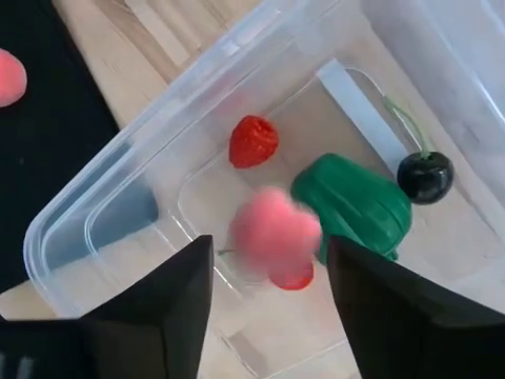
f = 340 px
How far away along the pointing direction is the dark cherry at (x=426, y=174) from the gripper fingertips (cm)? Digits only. 5.3
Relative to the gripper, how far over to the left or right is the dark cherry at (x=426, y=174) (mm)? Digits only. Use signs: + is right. +74
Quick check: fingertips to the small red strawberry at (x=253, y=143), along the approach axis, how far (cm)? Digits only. 6.5
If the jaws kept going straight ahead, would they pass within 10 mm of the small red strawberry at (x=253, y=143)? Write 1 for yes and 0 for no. 0
